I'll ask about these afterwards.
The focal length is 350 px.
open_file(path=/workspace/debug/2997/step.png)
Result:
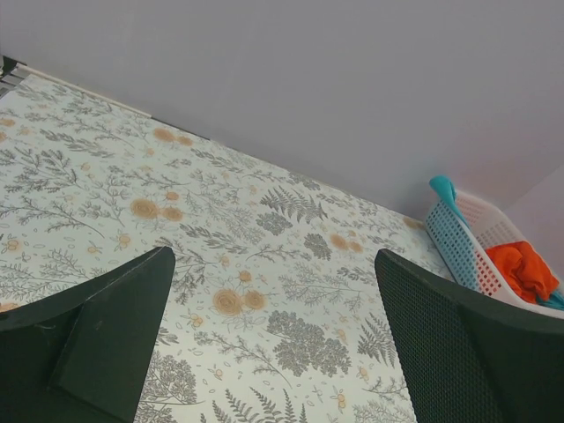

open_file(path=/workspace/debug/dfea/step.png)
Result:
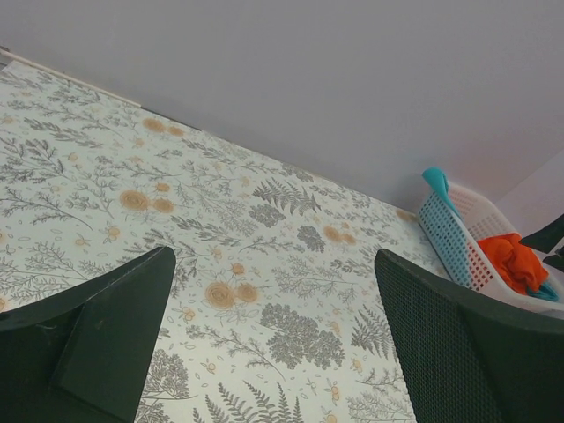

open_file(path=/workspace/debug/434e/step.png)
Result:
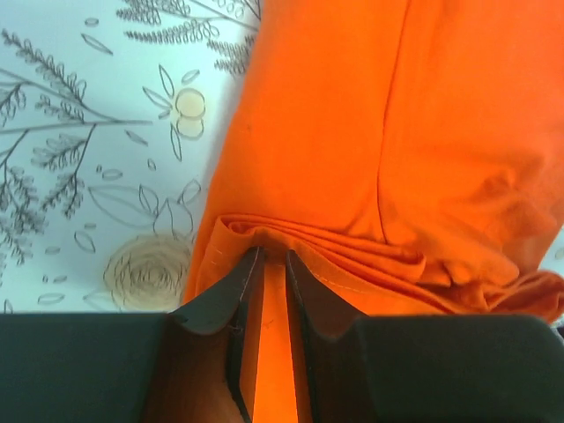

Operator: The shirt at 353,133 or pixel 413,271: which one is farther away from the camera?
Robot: Pixel 413,271, it's more distant.
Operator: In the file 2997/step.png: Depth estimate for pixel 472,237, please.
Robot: Roughly 71.7cm from the viewpoint.
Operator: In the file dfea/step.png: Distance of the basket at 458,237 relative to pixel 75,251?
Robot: They're about 70.7cm apart.
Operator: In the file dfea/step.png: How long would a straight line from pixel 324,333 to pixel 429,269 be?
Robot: They're about 37.4cm apart.
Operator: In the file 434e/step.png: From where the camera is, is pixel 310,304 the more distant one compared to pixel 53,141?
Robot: No.
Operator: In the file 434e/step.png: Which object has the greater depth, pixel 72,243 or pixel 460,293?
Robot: It would be pixel 460,293.
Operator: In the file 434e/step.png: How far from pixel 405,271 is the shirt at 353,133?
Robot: Somewhere around 7.5cm.
